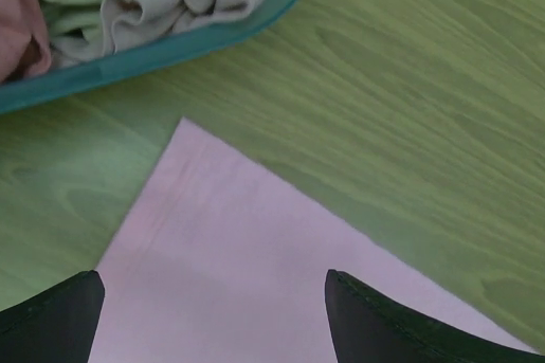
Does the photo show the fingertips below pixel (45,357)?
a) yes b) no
b
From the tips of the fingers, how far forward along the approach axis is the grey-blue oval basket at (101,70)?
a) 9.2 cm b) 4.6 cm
a
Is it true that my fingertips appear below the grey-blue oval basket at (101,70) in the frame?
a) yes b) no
a
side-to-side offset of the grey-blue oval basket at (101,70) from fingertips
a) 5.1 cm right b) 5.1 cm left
b
